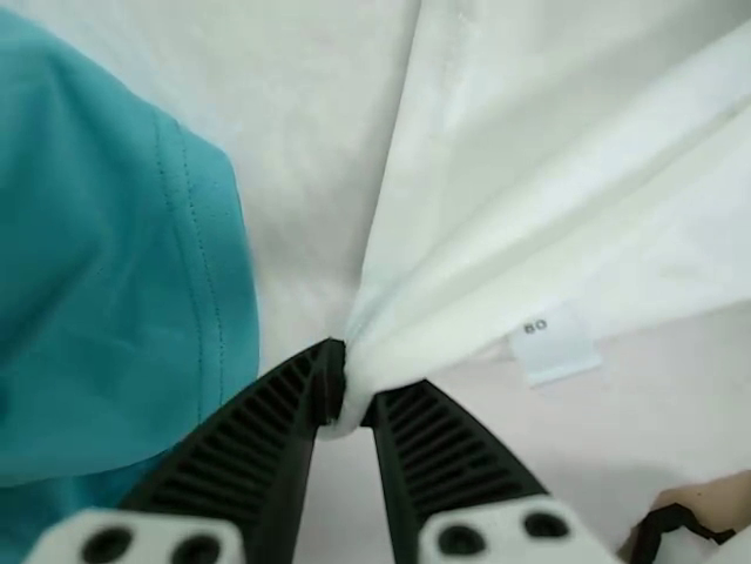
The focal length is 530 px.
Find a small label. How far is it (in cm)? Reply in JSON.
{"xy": [552, 348], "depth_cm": 18.0}
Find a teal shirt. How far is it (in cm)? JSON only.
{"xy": [106, 270], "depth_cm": 16.8}
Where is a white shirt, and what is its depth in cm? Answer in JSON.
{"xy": [527, 175], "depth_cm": 15.7}
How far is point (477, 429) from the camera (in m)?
0.10
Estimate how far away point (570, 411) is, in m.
0.20
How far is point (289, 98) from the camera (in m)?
0.16
